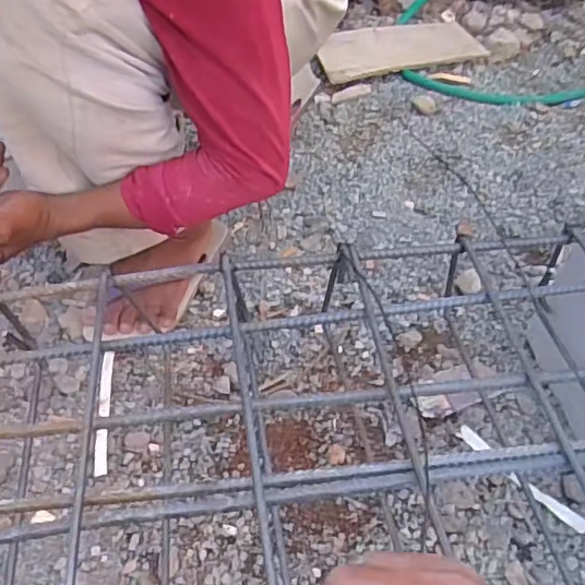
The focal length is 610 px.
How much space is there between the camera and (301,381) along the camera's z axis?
737mm

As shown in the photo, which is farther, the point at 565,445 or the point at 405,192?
the point at 405,192

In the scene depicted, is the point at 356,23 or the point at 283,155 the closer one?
the point at 283,155

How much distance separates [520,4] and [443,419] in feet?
3.54

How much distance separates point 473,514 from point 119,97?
0.54 metres

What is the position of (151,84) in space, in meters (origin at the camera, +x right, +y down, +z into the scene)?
(-0.133, -0.196, 0.576)

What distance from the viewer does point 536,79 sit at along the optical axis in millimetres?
1209

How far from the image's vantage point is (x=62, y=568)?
0.60m

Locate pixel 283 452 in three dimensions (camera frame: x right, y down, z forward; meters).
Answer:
(-0.010, 0.178, 0.682)

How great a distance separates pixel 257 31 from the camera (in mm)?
534

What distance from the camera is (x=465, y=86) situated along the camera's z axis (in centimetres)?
117.4

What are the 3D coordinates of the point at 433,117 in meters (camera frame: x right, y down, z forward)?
(0.257, -0.319, 1.115)

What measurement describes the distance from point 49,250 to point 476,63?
2.928ft

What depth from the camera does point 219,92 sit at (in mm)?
559

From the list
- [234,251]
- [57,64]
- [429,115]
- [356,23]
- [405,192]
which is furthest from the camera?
[356,23]

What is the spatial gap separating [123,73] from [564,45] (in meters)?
1.07

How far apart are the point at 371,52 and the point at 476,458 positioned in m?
0.97

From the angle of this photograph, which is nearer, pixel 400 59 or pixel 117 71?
pixel 117 71

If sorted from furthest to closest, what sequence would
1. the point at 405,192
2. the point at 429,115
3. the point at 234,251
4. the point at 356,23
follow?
the point at 356,23, the point at 429,115, the point at 405,192, the point at 234,251

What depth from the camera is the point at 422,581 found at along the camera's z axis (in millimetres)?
219

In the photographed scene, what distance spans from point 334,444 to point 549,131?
729mm

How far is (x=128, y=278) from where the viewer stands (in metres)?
0.57

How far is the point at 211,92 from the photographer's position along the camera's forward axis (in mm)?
558
